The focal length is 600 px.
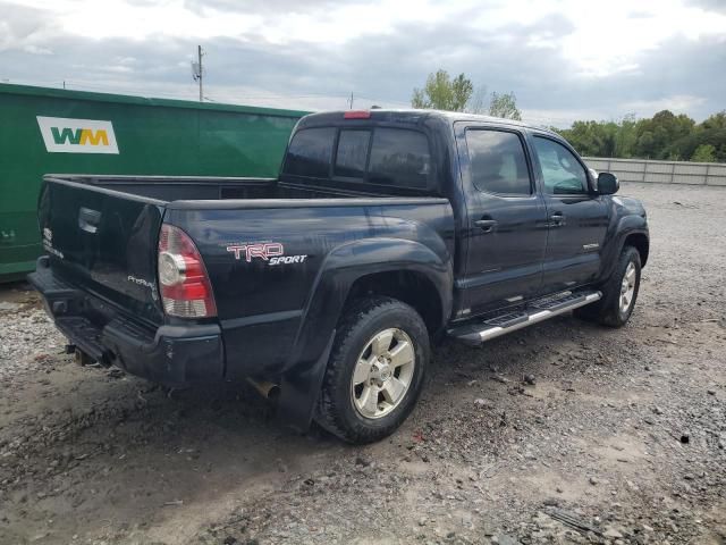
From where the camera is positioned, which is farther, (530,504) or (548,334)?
(548,334)

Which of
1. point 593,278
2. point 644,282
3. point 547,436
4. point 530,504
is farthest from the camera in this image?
point 644,282

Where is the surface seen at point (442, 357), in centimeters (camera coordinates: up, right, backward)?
(-71, 67, -500)

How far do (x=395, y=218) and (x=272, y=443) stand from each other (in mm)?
1484

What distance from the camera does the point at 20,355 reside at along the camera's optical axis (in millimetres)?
4574

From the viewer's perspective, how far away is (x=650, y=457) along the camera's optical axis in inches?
139

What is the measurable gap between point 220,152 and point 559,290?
4806 mm

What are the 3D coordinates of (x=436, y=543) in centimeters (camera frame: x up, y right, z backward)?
(-121, 33, -267)

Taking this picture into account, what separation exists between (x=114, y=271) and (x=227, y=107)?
516 cm

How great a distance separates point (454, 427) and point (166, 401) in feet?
6.14

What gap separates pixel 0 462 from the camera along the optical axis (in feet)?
10.3

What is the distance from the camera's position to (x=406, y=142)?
13.2 ft

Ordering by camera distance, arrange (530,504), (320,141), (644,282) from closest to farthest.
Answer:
(530,504)
(320,141)
(644,282)

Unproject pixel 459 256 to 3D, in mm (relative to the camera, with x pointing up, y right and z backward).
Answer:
(106, 625, -3852)

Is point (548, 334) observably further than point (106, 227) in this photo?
Yes

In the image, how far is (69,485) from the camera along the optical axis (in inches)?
118

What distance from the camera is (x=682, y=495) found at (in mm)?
3156

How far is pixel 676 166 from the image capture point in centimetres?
3031

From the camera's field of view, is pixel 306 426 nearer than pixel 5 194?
Yes

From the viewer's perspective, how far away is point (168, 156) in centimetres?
732

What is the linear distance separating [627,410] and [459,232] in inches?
69.0

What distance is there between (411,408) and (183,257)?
70.0 inches

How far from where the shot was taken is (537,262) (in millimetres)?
4590
